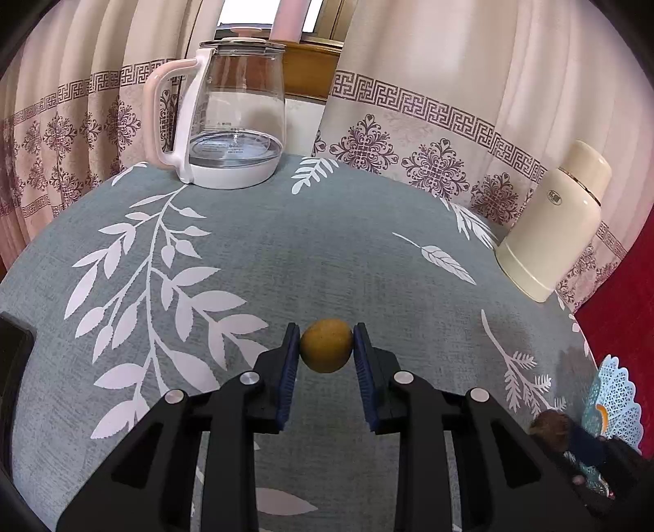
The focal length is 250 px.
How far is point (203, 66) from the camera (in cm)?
17.9
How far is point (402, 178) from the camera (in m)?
0.472
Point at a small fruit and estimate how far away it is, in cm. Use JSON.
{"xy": [326, 346], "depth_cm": 11.4}
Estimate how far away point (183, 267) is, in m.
0.176
